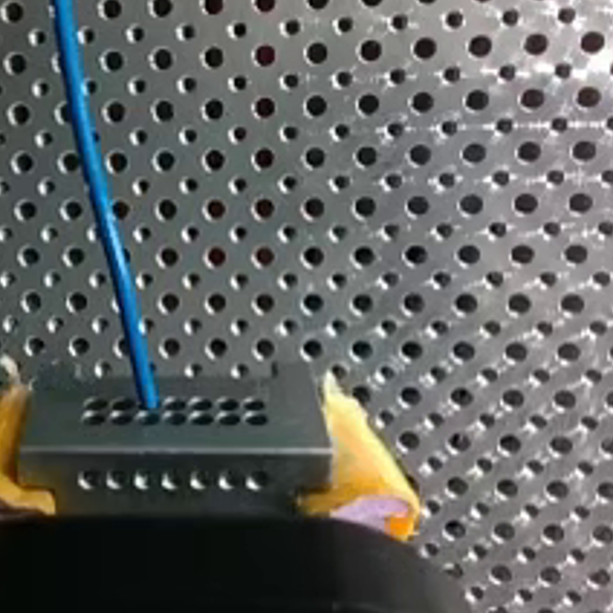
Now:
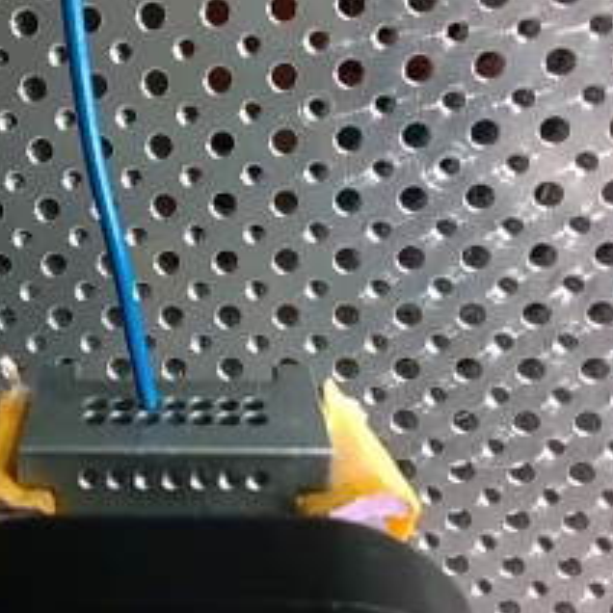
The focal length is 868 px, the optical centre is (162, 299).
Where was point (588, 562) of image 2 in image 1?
out of view
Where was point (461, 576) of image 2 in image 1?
out of view
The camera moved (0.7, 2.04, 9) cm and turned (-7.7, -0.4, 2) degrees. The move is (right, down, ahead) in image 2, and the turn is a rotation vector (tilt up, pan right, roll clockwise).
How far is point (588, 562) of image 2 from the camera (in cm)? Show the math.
In image 1: out of view, so can't triangulate
Depth by eye ≈ 32.0 cm
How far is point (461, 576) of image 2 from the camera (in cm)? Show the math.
In image 1: out of view, so can't triangulate
Depth by eye ≈ 32.9 cm
